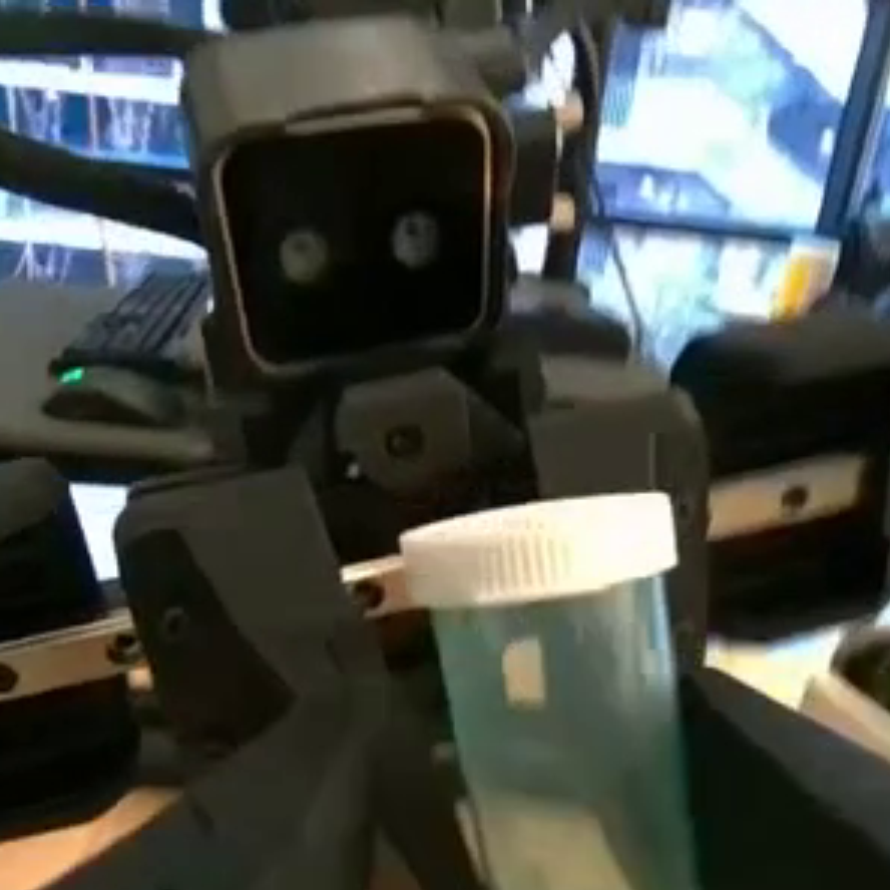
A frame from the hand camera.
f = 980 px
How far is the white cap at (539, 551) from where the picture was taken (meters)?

About 0.087m from the camera.

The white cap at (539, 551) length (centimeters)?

Roughly 2.6cm at its longest.

